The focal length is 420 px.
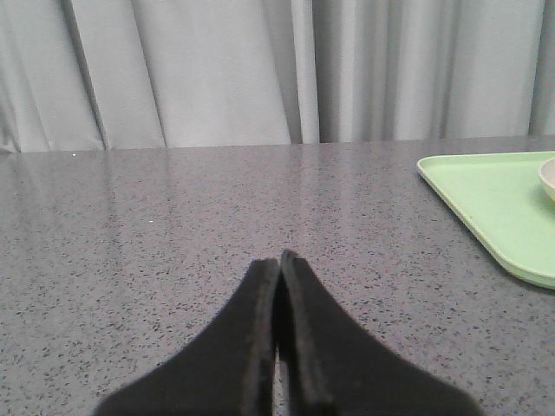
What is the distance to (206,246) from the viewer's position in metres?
0.35

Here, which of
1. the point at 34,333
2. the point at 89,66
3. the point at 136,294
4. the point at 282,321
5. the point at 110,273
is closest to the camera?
the point at 282,321

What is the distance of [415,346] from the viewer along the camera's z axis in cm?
22.9

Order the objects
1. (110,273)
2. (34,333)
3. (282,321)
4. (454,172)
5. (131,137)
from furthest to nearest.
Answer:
(131,137), (454,172), (110,273), (34,333), (282,321)

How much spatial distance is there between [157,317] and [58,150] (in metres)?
0.50

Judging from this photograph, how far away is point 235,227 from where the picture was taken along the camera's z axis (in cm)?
38.1

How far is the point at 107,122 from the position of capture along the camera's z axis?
647 millimetres

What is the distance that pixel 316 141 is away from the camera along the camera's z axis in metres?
0.65

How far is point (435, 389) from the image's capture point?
6.2 cm

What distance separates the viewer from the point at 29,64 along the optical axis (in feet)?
1.99

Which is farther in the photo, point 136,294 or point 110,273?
point 110,273

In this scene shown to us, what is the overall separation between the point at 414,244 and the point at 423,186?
0.437 feet

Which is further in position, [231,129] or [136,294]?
[231,129]

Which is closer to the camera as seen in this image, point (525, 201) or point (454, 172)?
point (525, 201)

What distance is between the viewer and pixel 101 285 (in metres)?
0.30

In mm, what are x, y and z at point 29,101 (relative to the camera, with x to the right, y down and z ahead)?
(-371, -130, 640)

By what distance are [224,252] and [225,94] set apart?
1.144 feet

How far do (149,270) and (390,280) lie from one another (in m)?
0.17

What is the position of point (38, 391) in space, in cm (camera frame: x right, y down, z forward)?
(-12.0, 10.1, 21.4)

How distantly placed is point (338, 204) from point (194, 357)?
1.171ft

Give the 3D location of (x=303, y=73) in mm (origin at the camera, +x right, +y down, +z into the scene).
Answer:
(36, -165, 608)

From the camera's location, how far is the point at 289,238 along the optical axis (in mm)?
354

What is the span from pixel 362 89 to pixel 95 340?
0.51 m
